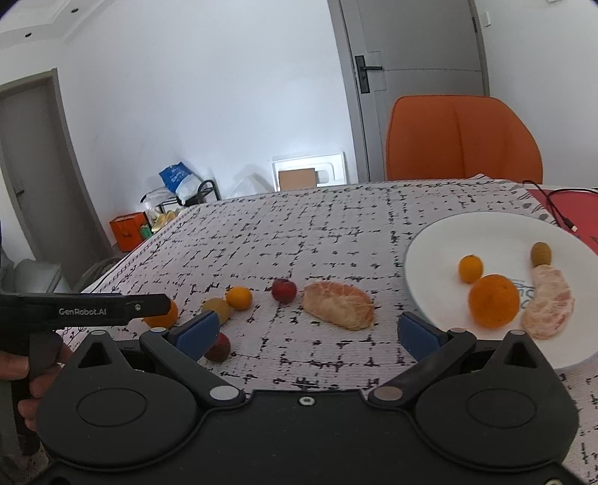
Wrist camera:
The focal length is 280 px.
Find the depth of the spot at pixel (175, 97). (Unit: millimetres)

1659 mm

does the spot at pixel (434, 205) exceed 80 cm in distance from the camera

no

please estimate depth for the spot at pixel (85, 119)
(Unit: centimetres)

184.0 cm

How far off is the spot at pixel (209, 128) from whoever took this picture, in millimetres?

1754 mm

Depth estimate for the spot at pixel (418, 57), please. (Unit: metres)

1.250 m

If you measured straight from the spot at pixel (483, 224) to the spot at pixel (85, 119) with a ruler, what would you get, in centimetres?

306.8 cm

